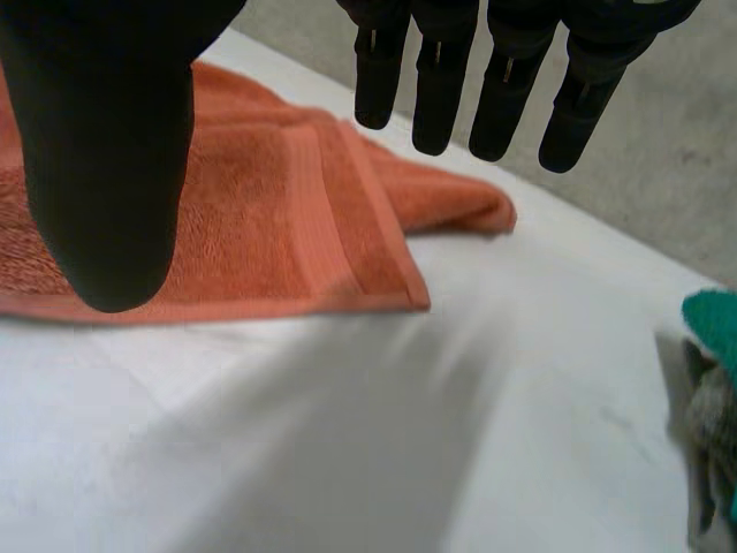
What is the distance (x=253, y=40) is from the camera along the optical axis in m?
0.720

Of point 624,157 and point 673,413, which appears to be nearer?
point 673,413

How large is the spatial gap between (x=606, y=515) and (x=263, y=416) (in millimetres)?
147

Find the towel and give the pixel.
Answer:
(265, 219)

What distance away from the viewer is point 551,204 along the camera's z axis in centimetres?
54.3

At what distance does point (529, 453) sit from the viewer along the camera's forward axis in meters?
0.200

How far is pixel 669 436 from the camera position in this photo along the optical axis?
24.4 cm

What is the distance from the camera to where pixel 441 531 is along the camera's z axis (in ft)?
0.516

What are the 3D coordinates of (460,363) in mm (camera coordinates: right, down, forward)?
(49, 47, 234)

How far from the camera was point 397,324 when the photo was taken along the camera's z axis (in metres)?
0.242

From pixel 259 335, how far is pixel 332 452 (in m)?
0.062

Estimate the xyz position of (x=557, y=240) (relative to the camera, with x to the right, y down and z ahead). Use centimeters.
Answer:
(18.9, -3.2, 44.3)

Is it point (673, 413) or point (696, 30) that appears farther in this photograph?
point (696, 30)

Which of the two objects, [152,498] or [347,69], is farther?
[347,69]

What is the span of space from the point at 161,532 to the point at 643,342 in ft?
1.064

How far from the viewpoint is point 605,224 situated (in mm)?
564

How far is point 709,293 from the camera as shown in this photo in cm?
29.3

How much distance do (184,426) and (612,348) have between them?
0.883 feet
